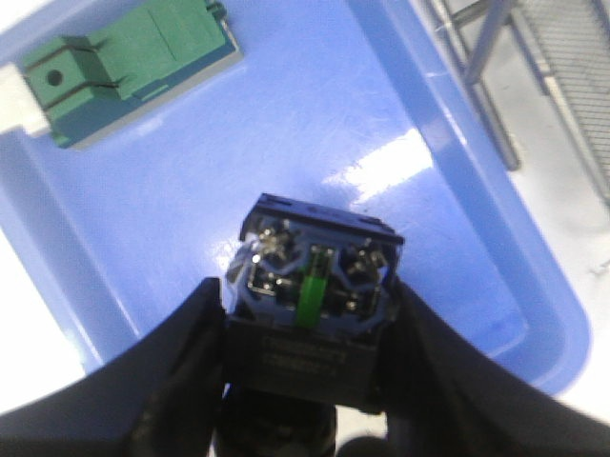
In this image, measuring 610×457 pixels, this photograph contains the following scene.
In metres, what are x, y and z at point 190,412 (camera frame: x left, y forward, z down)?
(0.021, 0.085, 0.037)

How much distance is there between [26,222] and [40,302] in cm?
5.9

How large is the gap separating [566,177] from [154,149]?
0.811 ft

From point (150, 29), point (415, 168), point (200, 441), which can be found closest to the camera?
point (200, 441)

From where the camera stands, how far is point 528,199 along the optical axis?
0.280m

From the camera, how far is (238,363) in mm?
107

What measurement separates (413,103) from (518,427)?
0.227 metres

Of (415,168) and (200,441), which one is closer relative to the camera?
(200,441)

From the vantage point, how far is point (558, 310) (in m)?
0.253

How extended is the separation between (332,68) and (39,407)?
24.8 centimetres

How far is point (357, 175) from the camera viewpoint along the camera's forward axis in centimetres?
28.2

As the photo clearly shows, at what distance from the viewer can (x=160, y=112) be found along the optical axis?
287mm

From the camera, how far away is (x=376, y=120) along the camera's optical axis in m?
0.280

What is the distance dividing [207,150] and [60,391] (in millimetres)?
227

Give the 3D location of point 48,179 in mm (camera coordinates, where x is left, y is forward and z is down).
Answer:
(160, 292, -17)

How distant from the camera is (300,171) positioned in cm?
28.5

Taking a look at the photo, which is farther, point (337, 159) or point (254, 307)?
point (337, 159)

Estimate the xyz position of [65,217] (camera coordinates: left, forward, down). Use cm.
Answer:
(14.9, 29.2, 0.6)

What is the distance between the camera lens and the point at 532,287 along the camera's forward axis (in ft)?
0.851

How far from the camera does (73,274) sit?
28.0 cm

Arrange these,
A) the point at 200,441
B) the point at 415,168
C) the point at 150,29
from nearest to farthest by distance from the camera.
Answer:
the point at 200,441 < the point at 150,29 < the point at 415,168

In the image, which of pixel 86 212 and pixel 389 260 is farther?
pixel 86 212

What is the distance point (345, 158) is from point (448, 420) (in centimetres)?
21.8
